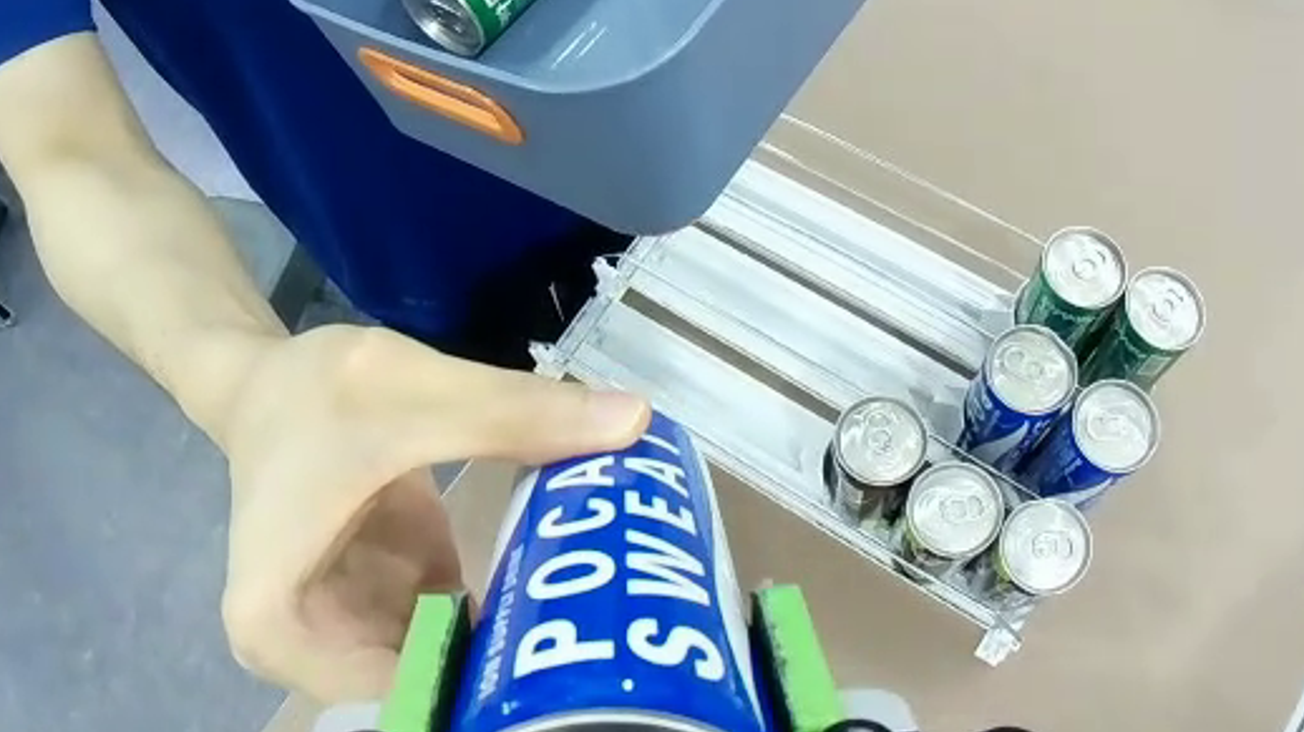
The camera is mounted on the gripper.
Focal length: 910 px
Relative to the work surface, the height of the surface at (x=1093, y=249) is 5.5 inches.
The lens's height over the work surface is 23.5 inches.
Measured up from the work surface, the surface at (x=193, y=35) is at 11.2 inches.
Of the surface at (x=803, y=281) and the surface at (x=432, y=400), the surface at (x=432, y=400) is higher.
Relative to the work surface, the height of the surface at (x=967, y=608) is 0.6 inches.
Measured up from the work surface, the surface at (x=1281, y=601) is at 0.0 inches.
